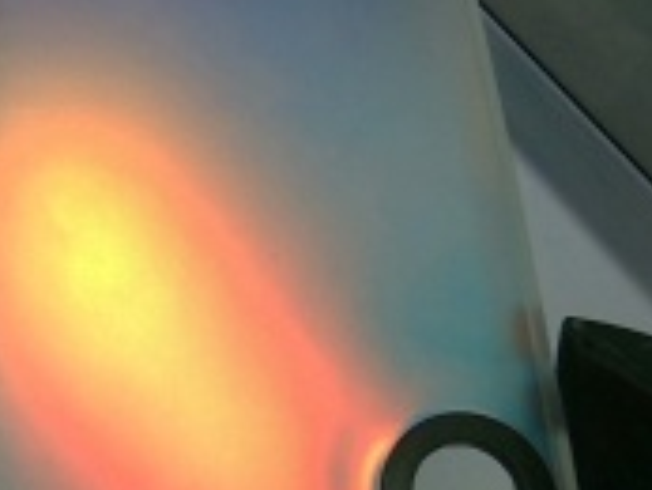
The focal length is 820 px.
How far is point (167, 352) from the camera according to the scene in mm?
83

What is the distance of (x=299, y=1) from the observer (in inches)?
4.15

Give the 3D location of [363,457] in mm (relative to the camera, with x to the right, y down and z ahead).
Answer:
(4, 21, 82)

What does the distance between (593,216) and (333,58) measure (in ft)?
0.418

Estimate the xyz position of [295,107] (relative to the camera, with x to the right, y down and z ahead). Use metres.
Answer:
(-0.004, -0.016, 0.098)

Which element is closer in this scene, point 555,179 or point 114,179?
point 114,179

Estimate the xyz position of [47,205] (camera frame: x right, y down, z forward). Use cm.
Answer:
(-3.1, -0.5, 8.9)

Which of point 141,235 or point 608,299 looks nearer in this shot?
point 141,235

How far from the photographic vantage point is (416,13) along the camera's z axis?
107 mm

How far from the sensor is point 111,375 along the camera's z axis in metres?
0.081

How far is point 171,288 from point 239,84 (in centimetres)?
2.7

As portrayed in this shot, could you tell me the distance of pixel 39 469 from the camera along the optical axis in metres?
0.076

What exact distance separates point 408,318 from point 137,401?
3.0cm

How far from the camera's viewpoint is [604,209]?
0.213 meters

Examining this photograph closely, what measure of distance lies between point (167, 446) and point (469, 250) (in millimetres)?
39

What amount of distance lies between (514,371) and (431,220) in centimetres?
1.8

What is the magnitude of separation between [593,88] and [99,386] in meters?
0.173

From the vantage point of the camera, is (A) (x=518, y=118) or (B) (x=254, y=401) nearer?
(B) (x=254, y=401)

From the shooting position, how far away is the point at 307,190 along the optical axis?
9.4 centimetres

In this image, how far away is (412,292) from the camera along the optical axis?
9.0 cm

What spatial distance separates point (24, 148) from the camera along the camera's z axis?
9.2cm
